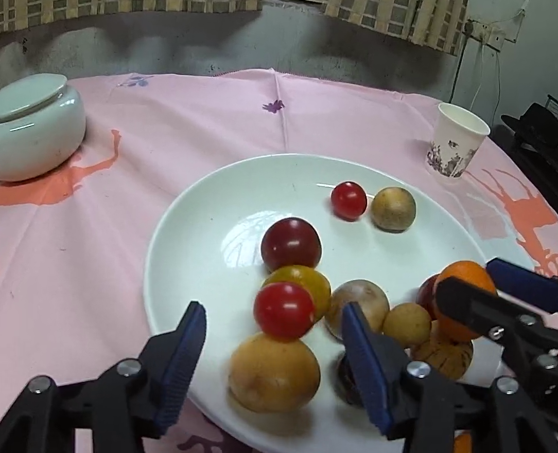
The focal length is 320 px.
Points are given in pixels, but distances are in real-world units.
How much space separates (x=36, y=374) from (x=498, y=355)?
0.961 feet

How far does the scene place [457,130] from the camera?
307 mm

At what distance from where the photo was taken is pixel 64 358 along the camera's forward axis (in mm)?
148

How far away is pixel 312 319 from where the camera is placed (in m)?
0.15

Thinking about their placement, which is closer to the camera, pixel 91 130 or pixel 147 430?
pixel 147 430

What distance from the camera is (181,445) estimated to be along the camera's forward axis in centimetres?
13.3

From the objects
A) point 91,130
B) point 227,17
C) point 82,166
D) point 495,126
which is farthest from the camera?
point 495,126

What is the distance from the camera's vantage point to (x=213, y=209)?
0.777ft

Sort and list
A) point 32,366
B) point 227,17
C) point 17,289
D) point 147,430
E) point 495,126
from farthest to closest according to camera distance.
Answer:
point 495,126
point 227,17
point 17,289
point 32,366
point 147,430

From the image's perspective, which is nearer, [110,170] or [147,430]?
[147,430]

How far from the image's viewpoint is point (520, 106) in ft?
3.37

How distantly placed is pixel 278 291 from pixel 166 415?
85 mm

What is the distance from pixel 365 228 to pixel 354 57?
33.14 inches

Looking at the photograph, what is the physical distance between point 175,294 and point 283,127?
249mm

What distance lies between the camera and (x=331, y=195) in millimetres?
269

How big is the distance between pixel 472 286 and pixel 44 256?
0.28m

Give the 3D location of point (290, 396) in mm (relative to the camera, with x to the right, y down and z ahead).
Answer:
(6, 79, 132)

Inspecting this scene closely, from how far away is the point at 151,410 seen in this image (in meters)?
0.07

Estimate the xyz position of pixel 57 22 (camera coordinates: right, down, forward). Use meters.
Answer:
(-0.659, -0.614, 0.622)

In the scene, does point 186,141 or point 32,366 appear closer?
point 32,366

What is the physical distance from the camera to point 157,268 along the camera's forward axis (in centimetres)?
17.8

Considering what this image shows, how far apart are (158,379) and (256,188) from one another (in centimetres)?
20.4

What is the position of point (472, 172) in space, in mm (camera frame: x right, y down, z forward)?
(276, -77, 387)
